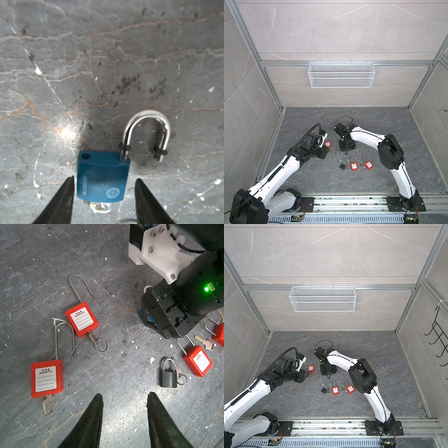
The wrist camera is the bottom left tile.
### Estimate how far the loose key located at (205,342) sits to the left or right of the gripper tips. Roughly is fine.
Right: 18cm.

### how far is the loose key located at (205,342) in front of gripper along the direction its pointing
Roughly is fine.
18cm.

